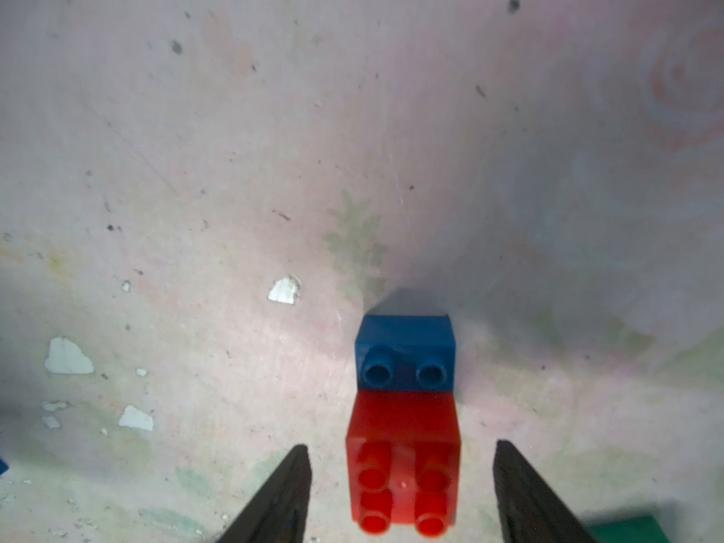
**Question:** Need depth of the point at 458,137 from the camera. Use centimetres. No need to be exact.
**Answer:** 9

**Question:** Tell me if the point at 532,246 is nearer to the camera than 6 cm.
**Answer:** No

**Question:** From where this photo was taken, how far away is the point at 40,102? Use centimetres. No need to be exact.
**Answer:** 11

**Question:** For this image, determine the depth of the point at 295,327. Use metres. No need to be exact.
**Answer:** 0.12

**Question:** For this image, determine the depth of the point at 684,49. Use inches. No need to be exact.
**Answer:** 3

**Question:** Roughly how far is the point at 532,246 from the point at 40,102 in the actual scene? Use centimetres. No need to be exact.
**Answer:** 17

